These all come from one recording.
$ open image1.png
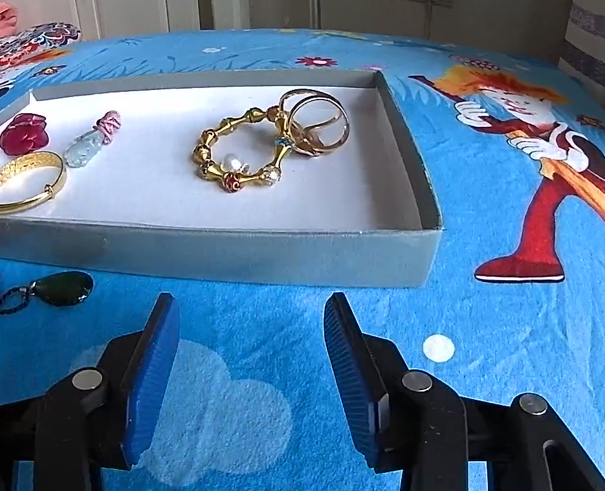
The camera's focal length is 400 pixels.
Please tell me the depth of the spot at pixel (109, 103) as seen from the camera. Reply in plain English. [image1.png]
Along the camera's viewing axis, the spot at pixel (109, 103) is 26.7 cm out.
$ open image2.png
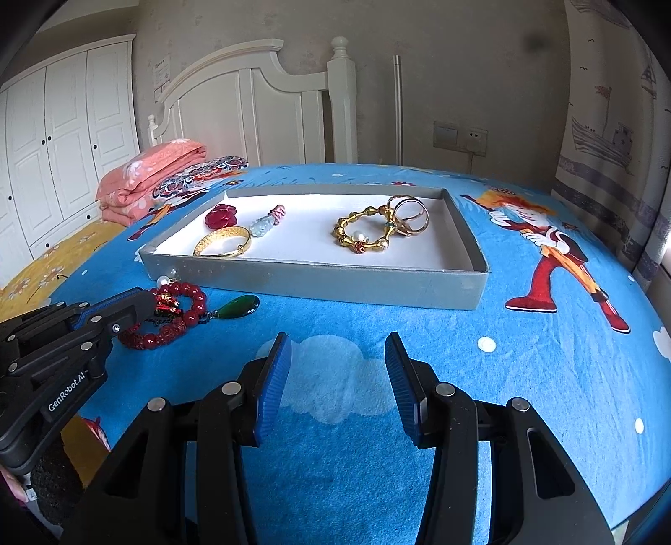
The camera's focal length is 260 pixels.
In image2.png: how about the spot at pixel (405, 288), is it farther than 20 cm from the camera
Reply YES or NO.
NO
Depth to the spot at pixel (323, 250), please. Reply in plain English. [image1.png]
The camera is separated from the spot at pixel (323, 250) by 14.6 cm.
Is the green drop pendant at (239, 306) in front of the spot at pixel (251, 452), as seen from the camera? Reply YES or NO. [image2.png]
NO
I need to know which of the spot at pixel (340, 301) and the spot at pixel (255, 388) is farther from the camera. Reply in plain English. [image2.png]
Of the spot at pixel (340, 301) and the spot at pixel (255, 388), the camera is farther from the spot at pixel (340, 301).
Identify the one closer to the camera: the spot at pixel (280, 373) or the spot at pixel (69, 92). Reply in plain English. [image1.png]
Comparing how far the spot at pixel (280, 373) and the spot at pixel (69, 92) are from the camera, the nearer is the spot at pixel (280, 373).
